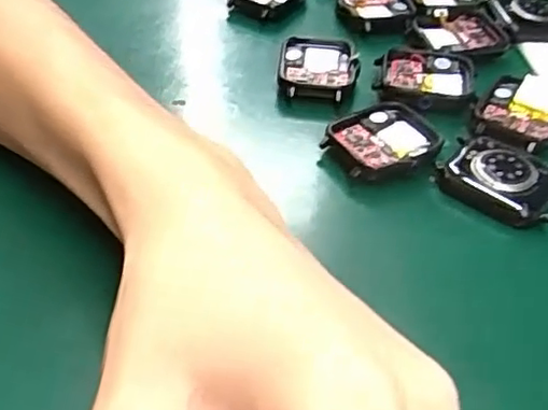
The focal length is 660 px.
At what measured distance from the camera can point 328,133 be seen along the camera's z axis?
0.29m

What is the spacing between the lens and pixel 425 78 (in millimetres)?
335

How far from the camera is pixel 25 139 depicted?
24.6cm

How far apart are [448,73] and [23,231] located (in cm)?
21.6

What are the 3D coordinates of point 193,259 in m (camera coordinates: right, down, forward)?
(-0.023, 0.015, 0.180)

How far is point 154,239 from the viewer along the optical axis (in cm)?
18.7

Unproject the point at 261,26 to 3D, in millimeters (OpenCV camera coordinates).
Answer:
(-8, -101, 374)

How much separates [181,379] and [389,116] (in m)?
0.18

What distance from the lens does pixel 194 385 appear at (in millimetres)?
158

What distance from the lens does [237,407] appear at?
15.1 centimetres

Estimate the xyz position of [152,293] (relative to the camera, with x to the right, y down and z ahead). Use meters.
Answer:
(-0.033, 0.024, 0.175)

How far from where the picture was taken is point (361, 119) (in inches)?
11.98

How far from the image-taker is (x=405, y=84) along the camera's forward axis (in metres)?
0.33

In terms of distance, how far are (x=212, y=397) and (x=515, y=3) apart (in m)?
0.31

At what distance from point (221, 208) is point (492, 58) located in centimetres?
21.5

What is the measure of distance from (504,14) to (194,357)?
295 millimetres

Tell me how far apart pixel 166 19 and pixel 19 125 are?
0.16 meters

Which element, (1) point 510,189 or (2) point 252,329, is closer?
(2) point 252,329

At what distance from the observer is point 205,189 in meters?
0.20
